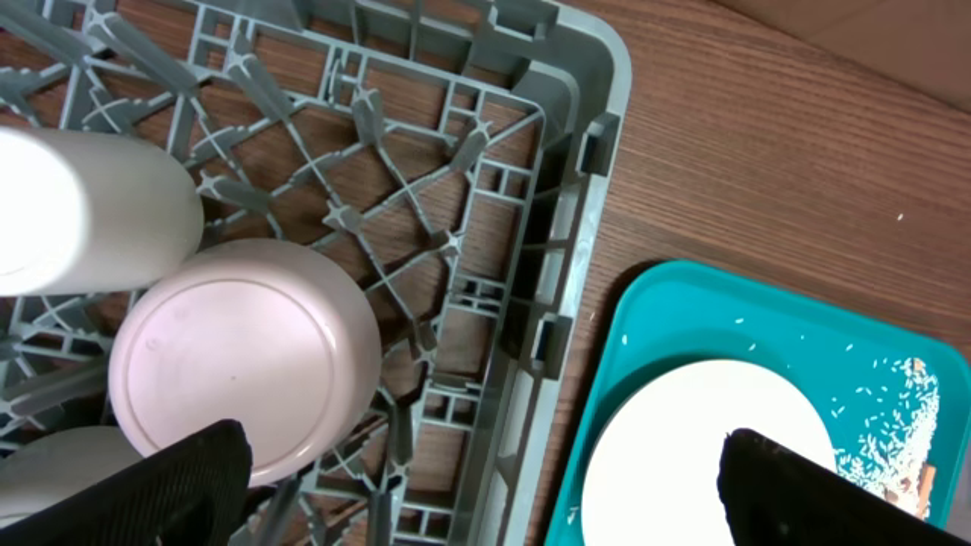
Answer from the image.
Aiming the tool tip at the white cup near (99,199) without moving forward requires 14 cm left and 2 cm up.
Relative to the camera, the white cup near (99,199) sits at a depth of 17 cm.
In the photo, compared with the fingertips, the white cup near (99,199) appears higher.
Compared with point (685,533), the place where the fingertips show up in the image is higher.
